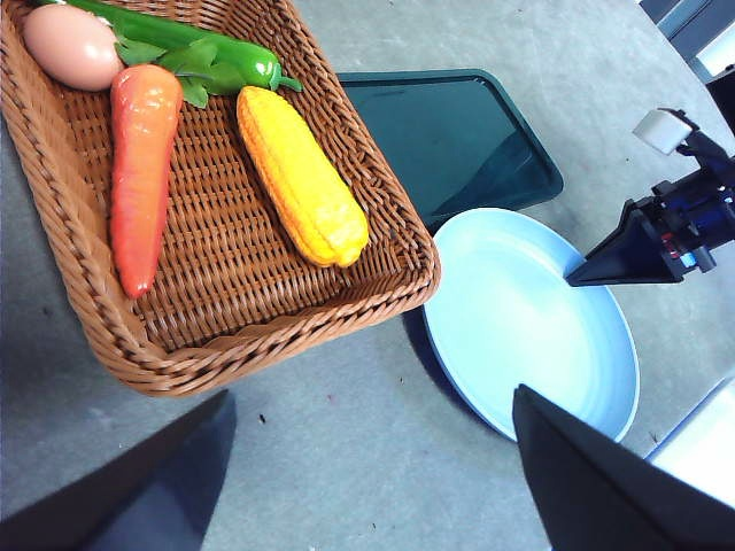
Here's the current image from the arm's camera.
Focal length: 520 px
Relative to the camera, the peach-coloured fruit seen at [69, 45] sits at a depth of 30 centimetres.
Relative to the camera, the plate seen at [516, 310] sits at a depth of 42 centimetres.
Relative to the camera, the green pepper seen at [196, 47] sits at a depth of 33 centimetres.
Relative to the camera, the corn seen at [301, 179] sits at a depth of 31 centimetres.
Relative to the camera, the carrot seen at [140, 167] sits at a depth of 28 centimetres.
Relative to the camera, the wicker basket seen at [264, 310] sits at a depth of 31 centimetres.
